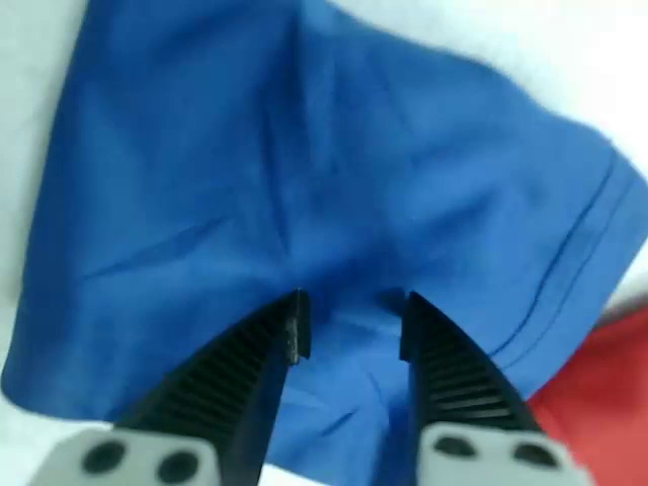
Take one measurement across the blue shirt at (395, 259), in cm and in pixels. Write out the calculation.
Actual size ≈ 18.7 cm
Edges: (45, 172), (600, 310)
Apparent size = √((600 - 45)² + (310 - 172)²) = 572 px
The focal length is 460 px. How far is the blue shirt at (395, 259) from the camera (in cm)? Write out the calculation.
Depth = focal length × actual size / apparent size = 460 × 18.7 / 572 = 15.0 cm
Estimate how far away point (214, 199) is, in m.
0.14
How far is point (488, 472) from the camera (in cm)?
7.0
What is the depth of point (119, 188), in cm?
13.9
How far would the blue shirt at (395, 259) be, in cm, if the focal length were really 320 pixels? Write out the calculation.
Depth = focal length × actual size / apparent size = 320 × 18.7 / 572 = 10.5 cm
